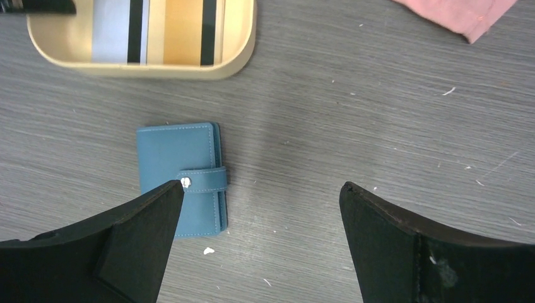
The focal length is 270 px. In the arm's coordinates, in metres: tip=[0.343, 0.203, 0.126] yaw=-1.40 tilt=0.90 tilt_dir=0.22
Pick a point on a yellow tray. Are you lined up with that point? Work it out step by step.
Yellow tray: at (60, 33)
Going straight down, the gripper lands at: (268, 177)
Gap right in the image ≈ -0.195 m
Gap up in the image ≈ 0.136 m
Image right, in the arm's axes = (cos(yaw), sin(yaw)) = (cos(-1.40), sin(-1.40)) = (0.170, -0.985)
Image up, in the arm's axes = (-sin(yaw), cos(yaw)) = (0.985, 0.170)
Move = gap right × image right + gap up × image up = -0.195 × (0.170, -0.985) + 0.136 × (0.985, 0.170) = (0.101, 0.215) m
Goal = tip + move = (0.343, 0.203) + (0.101, 0.215) = (0.444, 0.418) m
Distance to move = √(0.101² + 0.215²) = 0.238 m
Lined up (within 0.02 m)? 0.238 ≥ 0.02, so no
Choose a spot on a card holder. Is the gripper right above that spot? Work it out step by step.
Card holder: at (179, 148)
Going straight down, the gripper lands at: (268, 177)
Gap right in the image ≈ -0.081 m
Gap up in the image ≈ 0.026 m
Image right, in the arm's axes = (cos(yaw), sin(yaw)) = (cos(-1.40), sin(-1.40)) = (0.170, -0.985)
Image up, in the arm's axes = (-sin(yaw), cos(yaw)) = (0.985, 0.170)
Move = gap right × image right + gap up × image up = -0.081 × (0.170, -0.985) + 0.026 × (0.985, 0.170) = (0.012, 0.084) m
Goal = tip + move = (0.343, 0.203) + (0.012, 0.084) = (0.355, 0.287) m
Distance to move = √(0.012² + 0.084²) = 0.085 m
Lined up (within 0.02 m)? 0.085 ≥ 0.02, so no
